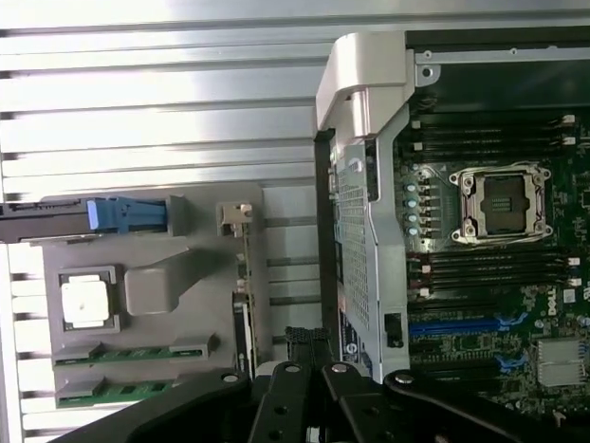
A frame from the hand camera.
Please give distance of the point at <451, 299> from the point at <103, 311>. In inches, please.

roughly 13.2 in

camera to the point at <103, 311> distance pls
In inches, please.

Its depth is about 13.8 in.

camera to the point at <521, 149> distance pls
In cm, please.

Roughly 36.3 cm.

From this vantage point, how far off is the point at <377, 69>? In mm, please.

It's roughly 209 mm from the lens.

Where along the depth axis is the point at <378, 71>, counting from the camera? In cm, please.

Its depth is about 20.9 cm.

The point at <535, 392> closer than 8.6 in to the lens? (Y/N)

N.

